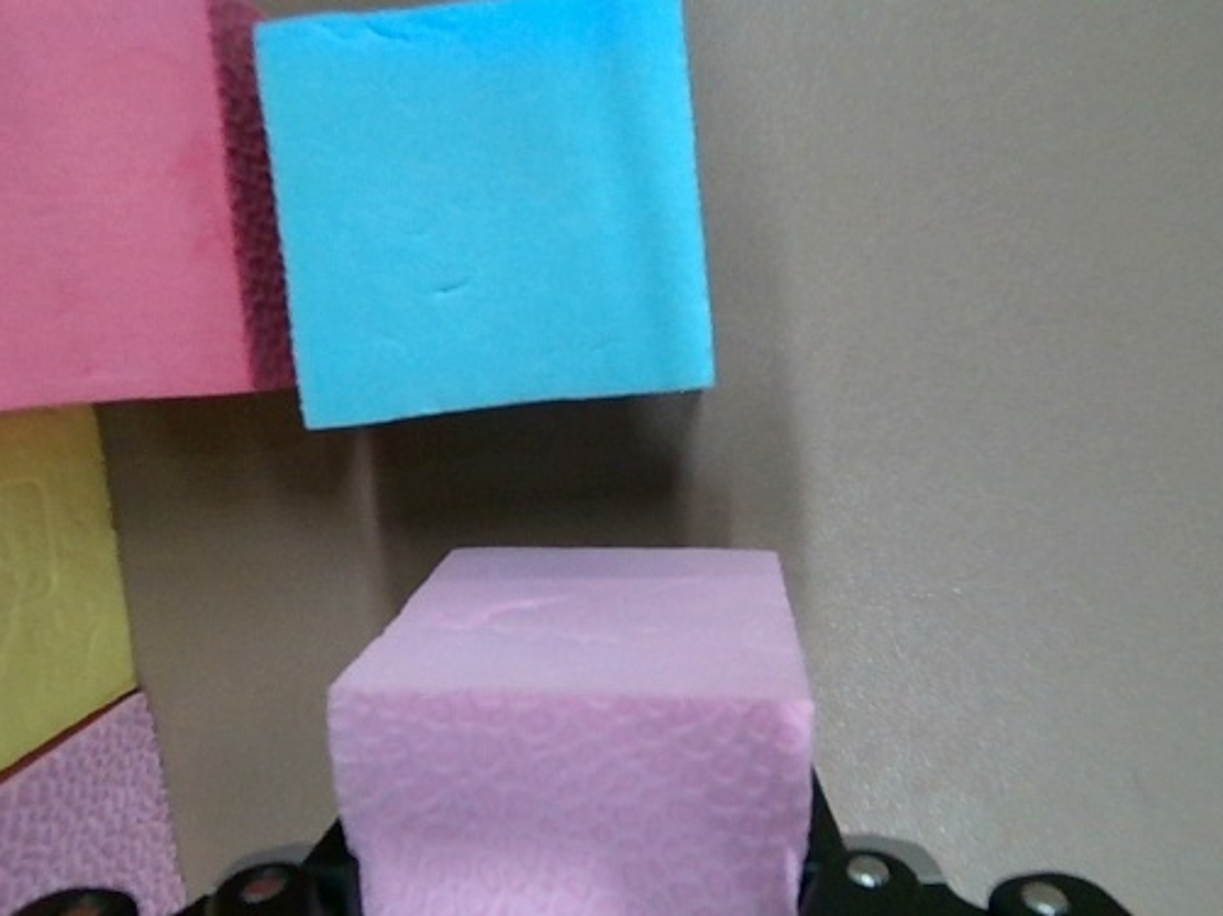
- Find the true width of the blue block located at 484,199. Give it in m. Tell me briefly.
- Around 0.060 metres across.
- Work out which of the blue block located at 484,199 and the pink block located at 577,785 is closer to the camera. Answer in a sentence.
- The pink block is closer.
